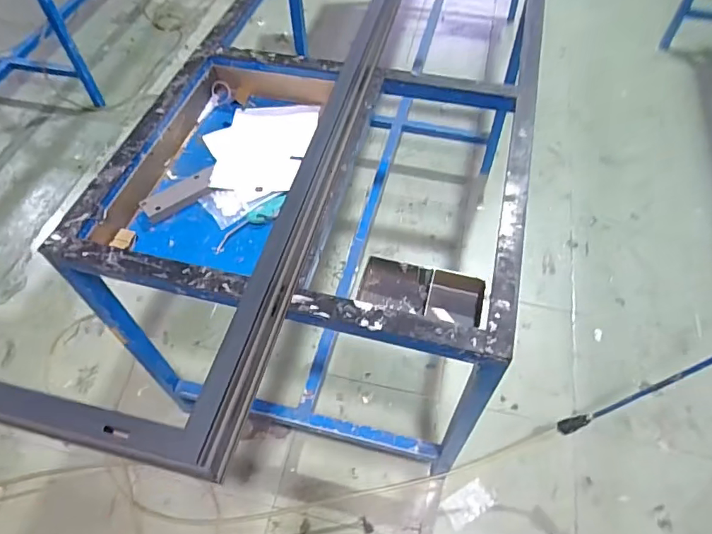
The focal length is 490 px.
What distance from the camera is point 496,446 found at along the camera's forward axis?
1377 mm

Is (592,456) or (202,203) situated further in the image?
(592,456)

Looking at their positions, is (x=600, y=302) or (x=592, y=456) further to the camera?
(x=600, y=302)

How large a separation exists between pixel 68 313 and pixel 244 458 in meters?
0.806

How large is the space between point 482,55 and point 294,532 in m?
2.205

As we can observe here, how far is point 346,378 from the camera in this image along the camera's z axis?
152.4cm

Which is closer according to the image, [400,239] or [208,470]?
[208,470]

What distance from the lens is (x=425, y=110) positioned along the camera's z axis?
2282 mm

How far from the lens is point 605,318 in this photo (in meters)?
1.623

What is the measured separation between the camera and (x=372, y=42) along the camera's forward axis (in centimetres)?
102.1

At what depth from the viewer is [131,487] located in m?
1.354

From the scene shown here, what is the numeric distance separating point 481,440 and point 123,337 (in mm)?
981

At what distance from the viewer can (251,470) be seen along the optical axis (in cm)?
137.8

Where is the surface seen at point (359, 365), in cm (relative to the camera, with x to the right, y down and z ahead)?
(1.0, 31.1, 153.9)

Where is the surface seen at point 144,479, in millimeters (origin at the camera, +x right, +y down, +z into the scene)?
(-590, 594, 1362)

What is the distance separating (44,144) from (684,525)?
2650mm

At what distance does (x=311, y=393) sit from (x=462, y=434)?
0.442m

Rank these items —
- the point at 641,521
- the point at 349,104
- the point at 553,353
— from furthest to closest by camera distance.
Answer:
the point at 553,353 > the point at 641,521 > the point at 349,104

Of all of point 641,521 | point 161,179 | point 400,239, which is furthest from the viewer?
point 400,239

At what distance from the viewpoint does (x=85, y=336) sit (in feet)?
5.238

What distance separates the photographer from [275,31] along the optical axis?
8.503ft

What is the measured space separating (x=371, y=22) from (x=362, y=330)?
65.2 cm

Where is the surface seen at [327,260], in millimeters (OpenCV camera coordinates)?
(-105, -25, 1784)
